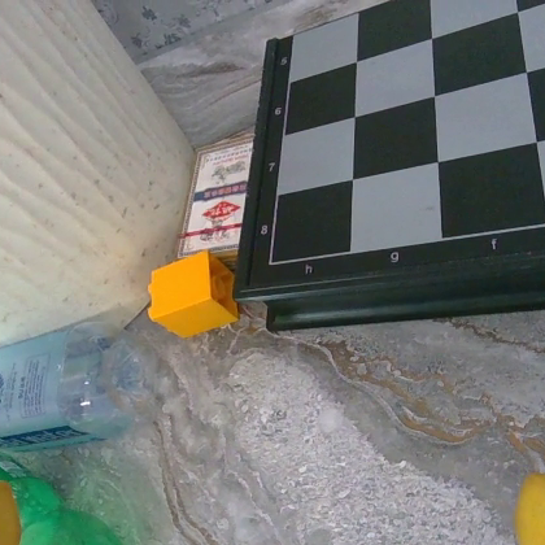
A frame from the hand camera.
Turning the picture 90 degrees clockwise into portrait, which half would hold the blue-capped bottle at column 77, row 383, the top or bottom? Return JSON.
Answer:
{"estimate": "top"}
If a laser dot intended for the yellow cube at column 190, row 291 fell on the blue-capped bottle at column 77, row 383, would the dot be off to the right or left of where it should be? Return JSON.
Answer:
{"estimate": "left"}
